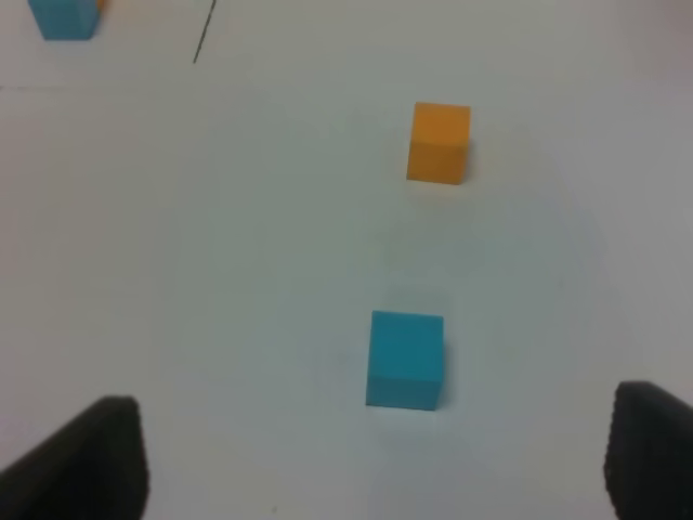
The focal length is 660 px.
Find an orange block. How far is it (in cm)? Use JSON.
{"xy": [439, 142], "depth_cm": 46.2}
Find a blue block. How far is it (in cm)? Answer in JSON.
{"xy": [406, 359], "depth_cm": 36.1}
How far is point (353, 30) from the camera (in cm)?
61.3
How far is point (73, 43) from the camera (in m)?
0.596
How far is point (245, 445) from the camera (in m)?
0.370
